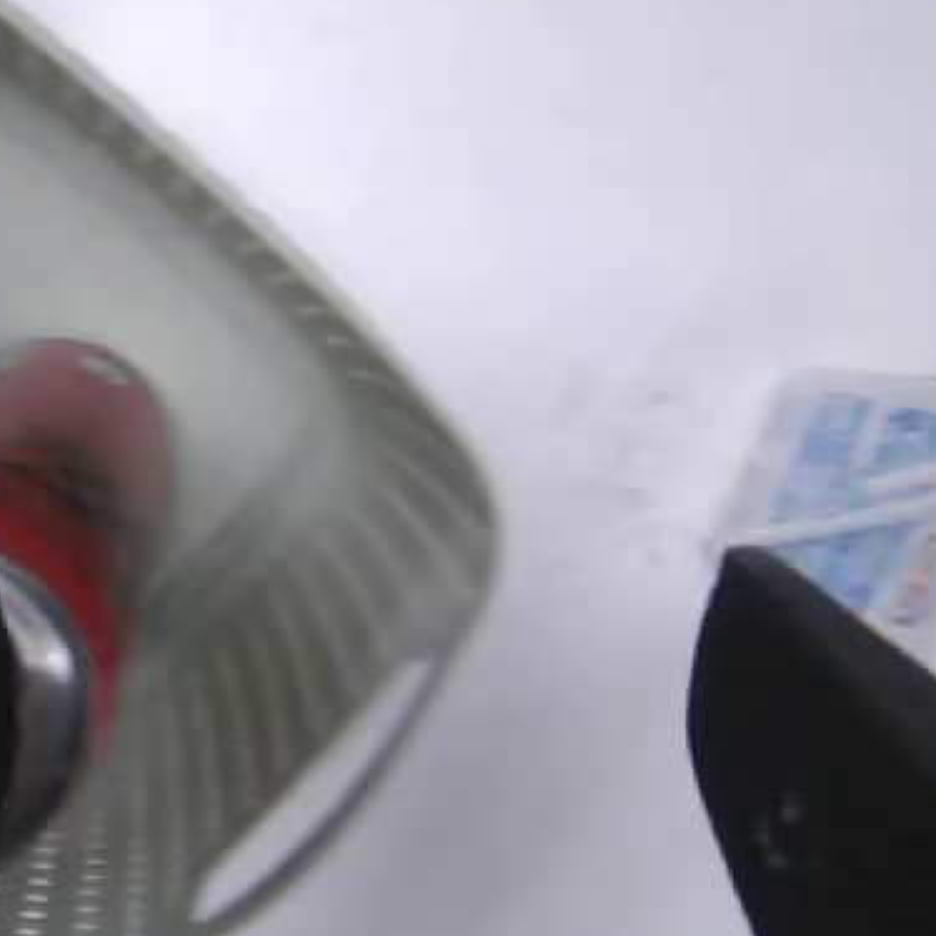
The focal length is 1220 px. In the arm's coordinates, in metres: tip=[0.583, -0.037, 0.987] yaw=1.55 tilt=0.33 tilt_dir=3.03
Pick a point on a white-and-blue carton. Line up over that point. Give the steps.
White-and-blue carton: at (932, 526)
Spot straight below the gripper: (323, 428)
Offset right in the image ≈ 0.121 m
Offset up in the image ≈ -0.012 m
Image right, in the arm's axes = (cos(yaw), sin(yaw)) = (cos(1.55), sin(1.55)) = (0.021, 1.000)
Image up, in the arm's axes = (-sin(yaw), cos(yaw)) = (-1.000, 0.021)
Move = offset right * image right + offset up * image up = 0.121 * (0.021, 1.000) + (-0.012) * (-1.000, 0.021) = (0.015, 0.121) m
New position = tip + move = (0.583, -0.037) + (0.015, 0.121) = (0.598, 0.084) m
Distance to move = sqrt(0.015^2 + 0.121^2) = 0.122 m
Lined up before moving (within 0.02 m)? 0.122 >= 0.02, so no
